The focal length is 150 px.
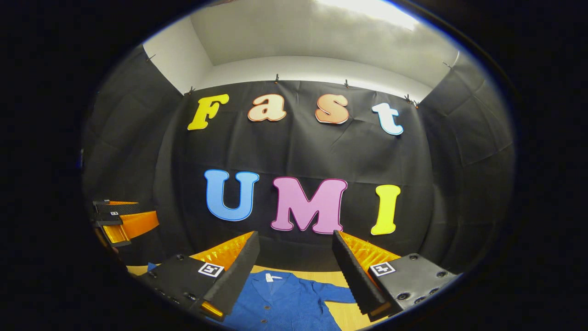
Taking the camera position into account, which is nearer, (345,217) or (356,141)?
(345,217)

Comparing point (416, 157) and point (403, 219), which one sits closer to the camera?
point (403, 219)

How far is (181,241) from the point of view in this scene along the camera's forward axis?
0.59 meters

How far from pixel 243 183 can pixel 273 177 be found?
0.520 feet

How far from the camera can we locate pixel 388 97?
858 millimetres

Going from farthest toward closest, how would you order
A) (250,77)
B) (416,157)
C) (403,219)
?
1. (250,77)
2. (416,157)
3. (403,219)

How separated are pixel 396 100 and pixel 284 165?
1.09 meters

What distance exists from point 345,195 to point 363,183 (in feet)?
0.38

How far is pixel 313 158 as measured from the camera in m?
0.71

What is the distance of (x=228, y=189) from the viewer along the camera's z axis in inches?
27.46

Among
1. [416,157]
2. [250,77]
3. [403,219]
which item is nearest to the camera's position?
[403,219]

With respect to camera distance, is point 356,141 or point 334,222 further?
point 356,141

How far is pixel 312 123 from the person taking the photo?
2.563 feet

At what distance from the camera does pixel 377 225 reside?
2.025 feet

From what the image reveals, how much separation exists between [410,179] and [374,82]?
1119 mm

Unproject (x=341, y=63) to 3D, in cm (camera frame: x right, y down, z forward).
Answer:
(50.6, -130.7, 113.3)

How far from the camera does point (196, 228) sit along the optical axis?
2.138ft

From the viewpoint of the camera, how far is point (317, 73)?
1.02 m

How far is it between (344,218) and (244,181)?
530 millimetres

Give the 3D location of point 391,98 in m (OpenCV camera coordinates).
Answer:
(0.775, -0.642, 0.857)

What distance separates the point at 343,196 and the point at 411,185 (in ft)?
1.49

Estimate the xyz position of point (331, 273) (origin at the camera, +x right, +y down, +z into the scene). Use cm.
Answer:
(20.7, 65.7, 60.0)

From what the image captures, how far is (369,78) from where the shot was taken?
3.556 ft
